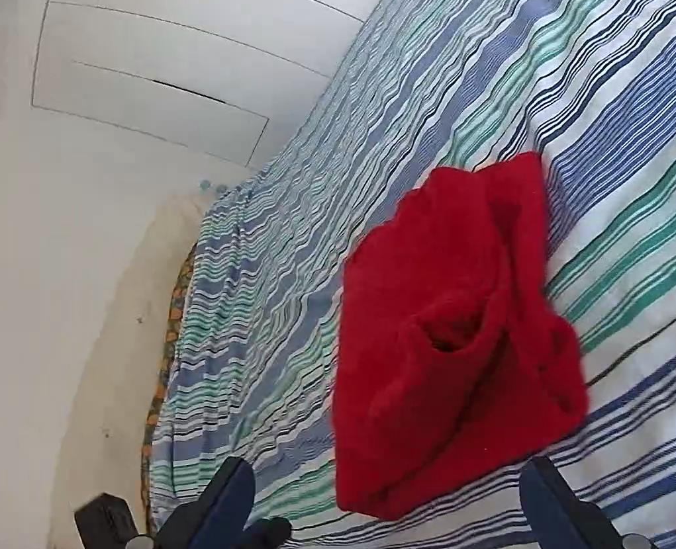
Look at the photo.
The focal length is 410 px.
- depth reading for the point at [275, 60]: 80.9 inches
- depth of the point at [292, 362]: 23.0 inches
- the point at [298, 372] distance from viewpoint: 21.5 inches
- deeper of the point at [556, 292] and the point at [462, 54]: the point at [462, 54]
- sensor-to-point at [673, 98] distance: 5.5 inches
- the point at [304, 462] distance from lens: 16.5 inches
